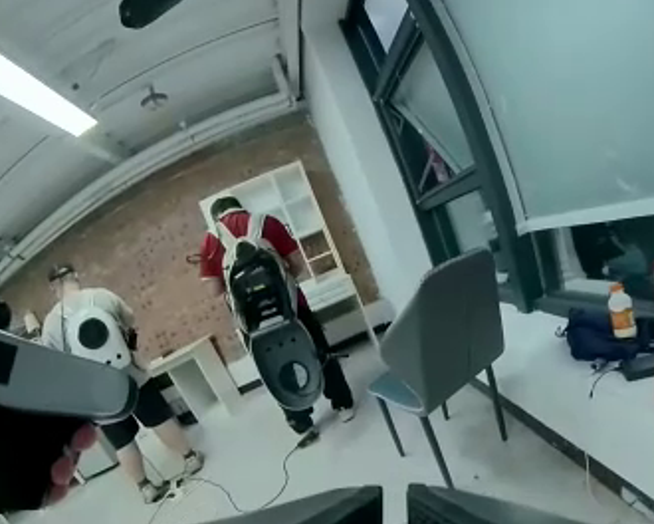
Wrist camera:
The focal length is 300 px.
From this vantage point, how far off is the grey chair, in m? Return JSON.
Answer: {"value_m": 0.72}
